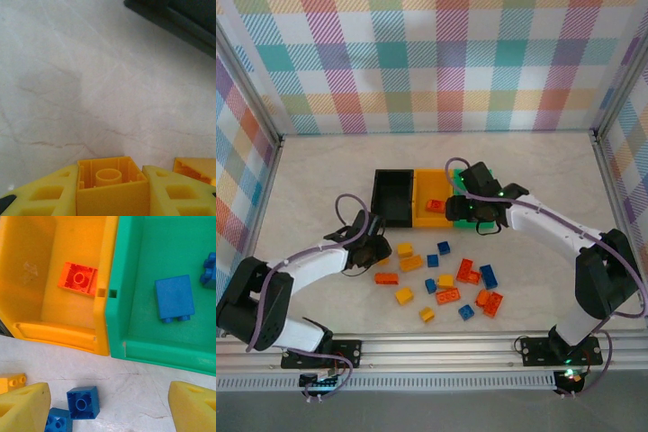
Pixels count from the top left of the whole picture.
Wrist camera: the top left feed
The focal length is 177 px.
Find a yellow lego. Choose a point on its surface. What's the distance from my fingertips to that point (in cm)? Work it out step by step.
Where the fingertips would meet: at (113, 175), depth ≈ 9.3 cm
Yellow lego: at (112, 194), depth ≈ 7.1 cm
Ahead = object depth - fingertip depth = 7.1 - 9.3 = -2.2 cm
Right of the fingertips ≈ -0.1 cm
Down from the fingertips ≈ -0.1 cm
Distance = √(ahead² + right² + down²) = √((-2.2)² + (-0.1)² + (-0.1)²) = 2.2 cm
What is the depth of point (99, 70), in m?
0.101
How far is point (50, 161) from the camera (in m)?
0.097
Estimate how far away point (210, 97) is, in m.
0.127
